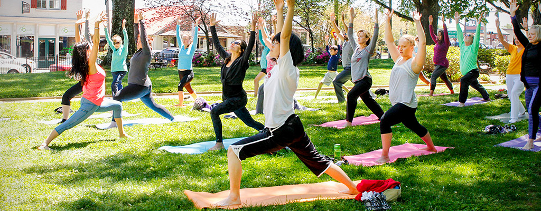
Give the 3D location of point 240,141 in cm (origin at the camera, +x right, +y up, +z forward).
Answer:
(-28, -34, 401)

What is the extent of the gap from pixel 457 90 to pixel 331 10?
28.3 meters

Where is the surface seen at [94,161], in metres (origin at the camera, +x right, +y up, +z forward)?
(-2.37, -0.76, 5.73)

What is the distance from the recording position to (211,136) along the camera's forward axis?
750cm

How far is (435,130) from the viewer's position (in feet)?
25.2

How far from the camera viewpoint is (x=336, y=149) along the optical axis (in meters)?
5.83

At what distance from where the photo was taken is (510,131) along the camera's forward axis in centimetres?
729

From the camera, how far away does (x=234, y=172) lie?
155 inches

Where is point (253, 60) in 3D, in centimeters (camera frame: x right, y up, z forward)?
(-114, 296, 2817)

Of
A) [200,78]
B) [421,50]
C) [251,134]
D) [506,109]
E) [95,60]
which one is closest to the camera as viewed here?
[421,50]

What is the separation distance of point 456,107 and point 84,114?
7916 millimetres

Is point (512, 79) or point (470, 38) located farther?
point (470, 38)

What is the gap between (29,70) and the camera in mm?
20625

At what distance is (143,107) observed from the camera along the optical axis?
35.0 feet

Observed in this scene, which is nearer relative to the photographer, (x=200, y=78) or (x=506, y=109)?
(x=506, y=109)

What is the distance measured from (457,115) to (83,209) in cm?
750

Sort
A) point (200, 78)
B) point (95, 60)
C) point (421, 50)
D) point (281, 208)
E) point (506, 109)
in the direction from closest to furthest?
point (281, 208)
point (421, 50)
point (95, 60)
point (506, 109)
point (200, 78)

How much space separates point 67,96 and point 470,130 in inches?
298

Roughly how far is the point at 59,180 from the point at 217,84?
10911 mm

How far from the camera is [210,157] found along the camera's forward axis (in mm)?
5918

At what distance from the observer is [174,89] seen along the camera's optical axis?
45.6ft

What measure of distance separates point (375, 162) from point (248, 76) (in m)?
13.2
